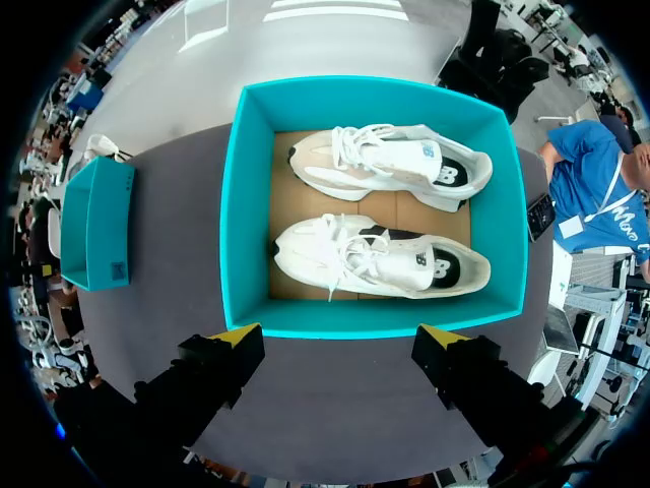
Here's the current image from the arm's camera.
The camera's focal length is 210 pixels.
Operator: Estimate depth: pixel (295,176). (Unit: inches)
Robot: 13.0 inches.
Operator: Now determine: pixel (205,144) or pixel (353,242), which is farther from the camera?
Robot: Pixel (205,144).
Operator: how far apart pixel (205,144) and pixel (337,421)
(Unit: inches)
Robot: 24.8 inches.
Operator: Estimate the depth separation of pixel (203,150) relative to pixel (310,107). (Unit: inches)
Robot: 3.0 inches.
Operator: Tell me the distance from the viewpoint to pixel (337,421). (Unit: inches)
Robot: 13.6 inches.
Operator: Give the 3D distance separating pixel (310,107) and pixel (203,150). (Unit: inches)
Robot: 9.6 inches.
